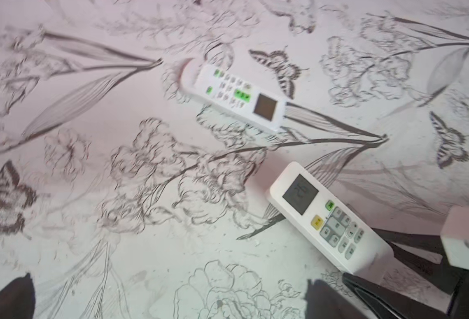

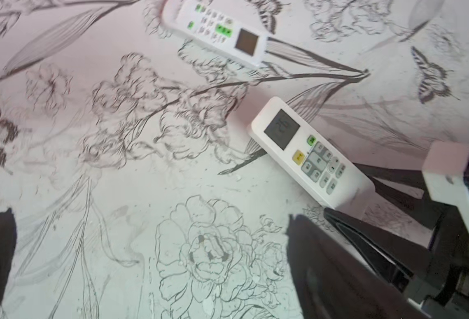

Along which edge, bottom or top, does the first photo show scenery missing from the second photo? Top
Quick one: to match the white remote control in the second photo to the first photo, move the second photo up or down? Down
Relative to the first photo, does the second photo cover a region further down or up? Down
